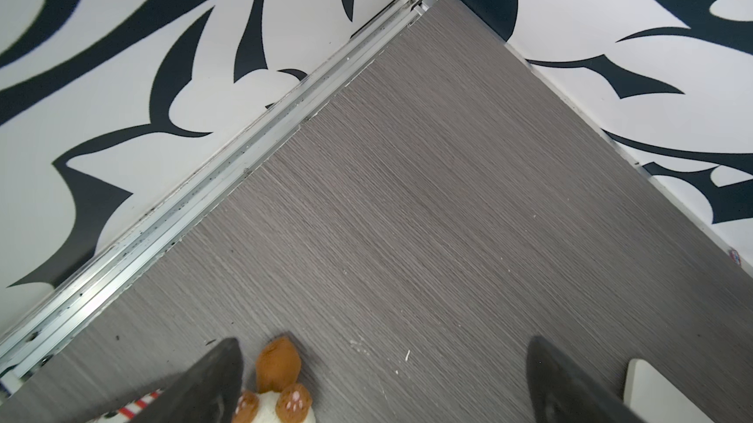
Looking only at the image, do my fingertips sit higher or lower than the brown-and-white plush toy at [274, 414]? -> higher
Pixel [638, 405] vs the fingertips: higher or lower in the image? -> lower
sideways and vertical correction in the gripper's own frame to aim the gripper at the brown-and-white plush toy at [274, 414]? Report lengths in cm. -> 8.5 cm left, then 17.3 cm down
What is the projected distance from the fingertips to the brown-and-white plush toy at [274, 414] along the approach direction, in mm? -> approx. 73 mm
